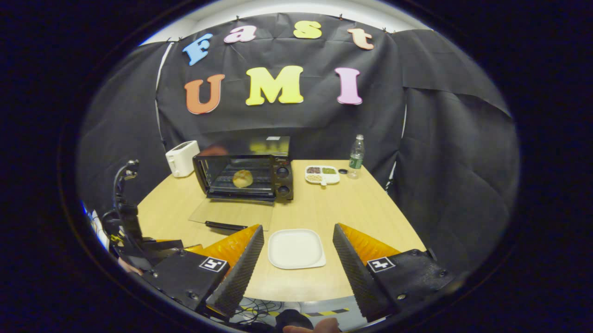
The distance from the camera to pixel <255, 73> is 72.9 centimeters.
The distance from the camera to pixel <186, 140> is 78.1 centimeters.
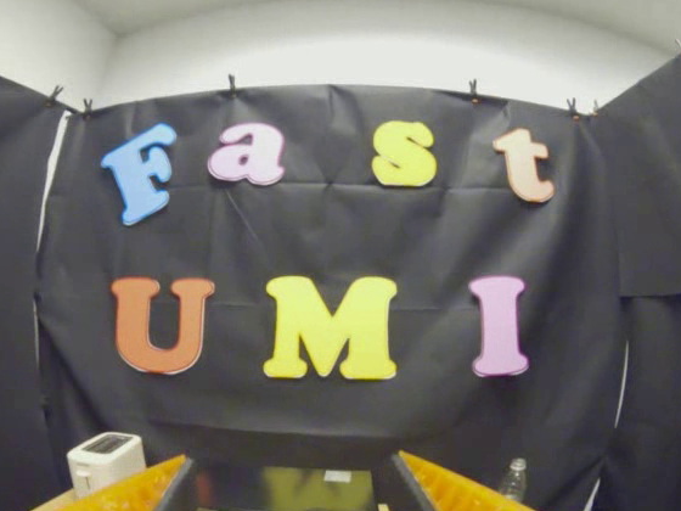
The distance from the camera to pixel <123, 296> is 96.1 centimeters.
The distance from the camera to pixel <435, 229> is 113.9 centimeters.
